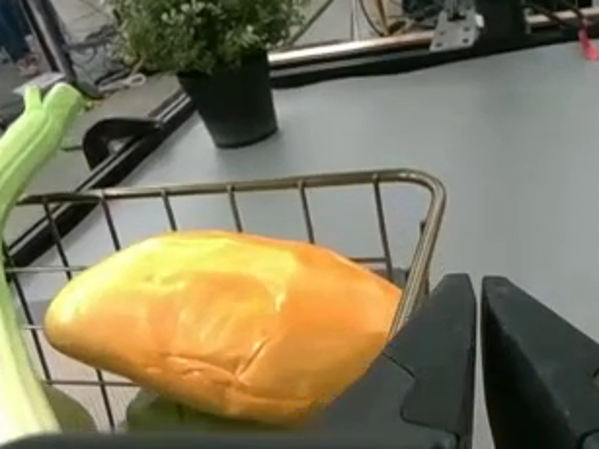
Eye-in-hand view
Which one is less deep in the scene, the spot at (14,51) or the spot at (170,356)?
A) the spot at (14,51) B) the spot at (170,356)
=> B
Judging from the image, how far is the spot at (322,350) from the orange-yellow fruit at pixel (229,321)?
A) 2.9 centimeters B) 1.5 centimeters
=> A
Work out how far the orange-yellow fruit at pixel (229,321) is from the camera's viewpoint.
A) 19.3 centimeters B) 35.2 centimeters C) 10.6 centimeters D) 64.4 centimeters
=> A
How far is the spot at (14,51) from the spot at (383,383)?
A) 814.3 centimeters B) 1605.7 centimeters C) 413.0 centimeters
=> C
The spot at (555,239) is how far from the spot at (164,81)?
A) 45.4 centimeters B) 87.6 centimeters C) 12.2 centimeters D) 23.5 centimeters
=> A
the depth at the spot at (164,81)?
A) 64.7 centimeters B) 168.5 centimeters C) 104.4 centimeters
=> A
